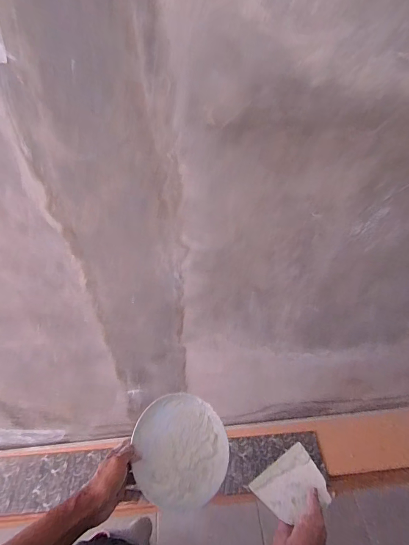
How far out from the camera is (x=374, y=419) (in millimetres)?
1388

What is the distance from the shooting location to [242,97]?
46.9 centimetres

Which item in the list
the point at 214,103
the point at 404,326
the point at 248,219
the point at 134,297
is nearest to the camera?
the point at 214,103

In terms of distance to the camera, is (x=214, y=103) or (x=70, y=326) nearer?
(x=214, y=103)

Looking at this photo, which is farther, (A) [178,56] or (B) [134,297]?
(B) [134,297]

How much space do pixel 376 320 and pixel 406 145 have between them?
0.573 meters

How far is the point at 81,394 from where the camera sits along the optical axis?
112.2 cm

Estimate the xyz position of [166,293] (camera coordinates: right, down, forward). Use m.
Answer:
(-0.093, 0.052, 0.769)

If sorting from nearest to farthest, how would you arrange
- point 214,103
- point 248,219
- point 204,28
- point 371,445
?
1. point 204,28
2. point 214,103
3. point 248,219
4. point 371,445

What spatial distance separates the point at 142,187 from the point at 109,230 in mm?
119

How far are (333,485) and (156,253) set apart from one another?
48.39 inches

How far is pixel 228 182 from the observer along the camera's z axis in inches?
22.68

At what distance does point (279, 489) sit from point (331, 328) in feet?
1.767

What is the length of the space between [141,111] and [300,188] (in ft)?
1.020

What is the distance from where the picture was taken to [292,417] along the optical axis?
1378 mm

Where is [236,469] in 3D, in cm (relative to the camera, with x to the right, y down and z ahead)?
(13.4, 82.8, 132.2)

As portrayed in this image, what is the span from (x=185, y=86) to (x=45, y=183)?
0.282 meters

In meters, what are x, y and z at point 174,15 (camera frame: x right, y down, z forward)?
(-0.037, -0.321, 0.394)

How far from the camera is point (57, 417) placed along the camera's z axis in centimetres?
127.4

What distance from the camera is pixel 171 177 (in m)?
0.555

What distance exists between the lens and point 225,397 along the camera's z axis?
1206 mm

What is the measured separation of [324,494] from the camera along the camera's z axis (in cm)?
53.9

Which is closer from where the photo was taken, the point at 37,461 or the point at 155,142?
the point at 155,142
